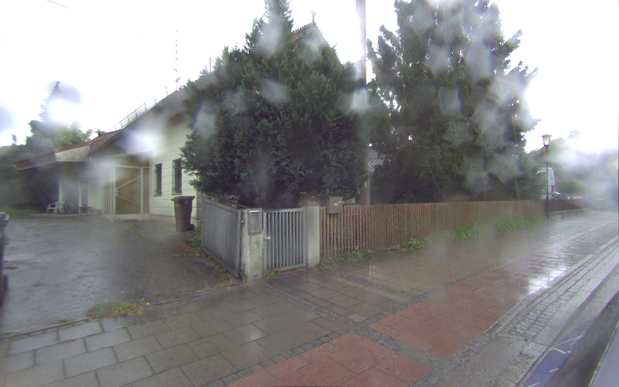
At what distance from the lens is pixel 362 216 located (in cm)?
679

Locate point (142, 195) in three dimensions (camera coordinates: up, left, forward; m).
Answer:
(-0.23, 6.33, 12.48)

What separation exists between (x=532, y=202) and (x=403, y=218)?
10344 mm

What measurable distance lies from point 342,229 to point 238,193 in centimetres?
240

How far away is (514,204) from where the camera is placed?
13.0 meters

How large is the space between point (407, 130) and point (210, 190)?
845 centimetres

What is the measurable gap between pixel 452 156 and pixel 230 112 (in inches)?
304

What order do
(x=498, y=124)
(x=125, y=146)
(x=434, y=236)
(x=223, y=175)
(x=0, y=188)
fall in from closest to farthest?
(x=223, y=175), (x=434, y=236), (x=498, y=124), (x=125, y=146), (x=0, y=188)

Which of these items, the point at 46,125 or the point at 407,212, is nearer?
the point at 407,212

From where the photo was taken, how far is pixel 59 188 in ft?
74.3

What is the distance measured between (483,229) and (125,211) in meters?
12.7

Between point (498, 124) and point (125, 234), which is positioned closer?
point (125, 234)

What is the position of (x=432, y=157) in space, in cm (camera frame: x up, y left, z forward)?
(98, -403, 1017)

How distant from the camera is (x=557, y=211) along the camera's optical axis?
1728 centimetres

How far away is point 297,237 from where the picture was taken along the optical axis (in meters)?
6.50

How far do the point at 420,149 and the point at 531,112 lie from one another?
3501 millimetres

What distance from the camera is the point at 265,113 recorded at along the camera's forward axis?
559cm

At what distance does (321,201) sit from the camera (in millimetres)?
6190

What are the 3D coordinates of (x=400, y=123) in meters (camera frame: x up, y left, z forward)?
(2.19, -3.28, 11.04)

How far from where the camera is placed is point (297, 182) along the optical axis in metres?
6.02

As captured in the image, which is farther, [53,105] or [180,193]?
[53,105]

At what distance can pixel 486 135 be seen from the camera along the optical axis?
1143 cm

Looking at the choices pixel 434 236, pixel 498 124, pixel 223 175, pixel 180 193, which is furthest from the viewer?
pixel 498 124
